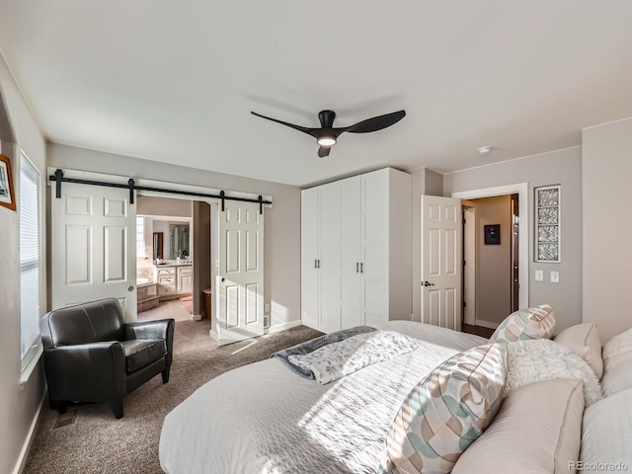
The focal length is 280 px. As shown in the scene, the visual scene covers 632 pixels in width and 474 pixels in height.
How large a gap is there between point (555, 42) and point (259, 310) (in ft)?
13.8

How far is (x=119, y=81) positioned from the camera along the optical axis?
1.82m

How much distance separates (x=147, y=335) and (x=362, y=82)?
3073 millimetres

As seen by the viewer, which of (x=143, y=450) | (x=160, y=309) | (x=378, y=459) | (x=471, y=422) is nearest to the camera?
(x=471, y=422)

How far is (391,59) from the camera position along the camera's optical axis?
1.60 meters

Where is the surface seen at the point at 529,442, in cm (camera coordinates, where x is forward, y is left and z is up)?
(73, -55, -53)

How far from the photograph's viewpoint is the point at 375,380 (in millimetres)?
1527

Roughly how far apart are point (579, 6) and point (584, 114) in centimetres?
139

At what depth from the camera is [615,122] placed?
7.68ft

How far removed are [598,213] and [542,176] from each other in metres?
1.00

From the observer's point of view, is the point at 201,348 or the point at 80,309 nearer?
the point at 80,309

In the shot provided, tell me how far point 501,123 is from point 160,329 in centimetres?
376

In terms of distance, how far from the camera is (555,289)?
3150 mm

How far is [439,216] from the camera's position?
379 cm

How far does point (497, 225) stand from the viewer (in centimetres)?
463

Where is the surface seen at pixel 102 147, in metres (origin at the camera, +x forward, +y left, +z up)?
(3.05, 2.29, 0.96)

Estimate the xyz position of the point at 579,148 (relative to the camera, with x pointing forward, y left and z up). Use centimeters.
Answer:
(296, -273, 92)

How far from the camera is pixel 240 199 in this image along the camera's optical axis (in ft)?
13.9

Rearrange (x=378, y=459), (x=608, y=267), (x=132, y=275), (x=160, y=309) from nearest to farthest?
(x=378, y=459) → (x=608, y=267) → (x=132, y=275) → (x=160, y=309)

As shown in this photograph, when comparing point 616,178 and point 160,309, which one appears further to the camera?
point 160,309

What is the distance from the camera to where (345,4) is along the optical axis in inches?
48.8

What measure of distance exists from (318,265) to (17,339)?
341 cm

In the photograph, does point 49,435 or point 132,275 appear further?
point 132,275
